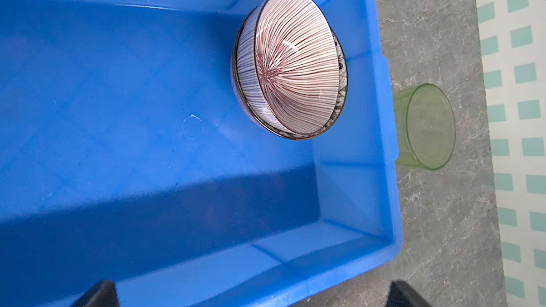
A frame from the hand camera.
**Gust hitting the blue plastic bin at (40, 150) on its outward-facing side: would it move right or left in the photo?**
right

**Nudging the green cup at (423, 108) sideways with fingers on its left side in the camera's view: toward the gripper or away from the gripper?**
away from the gripper

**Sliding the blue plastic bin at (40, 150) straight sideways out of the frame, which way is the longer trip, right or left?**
right

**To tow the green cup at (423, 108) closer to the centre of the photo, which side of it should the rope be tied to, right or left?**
left

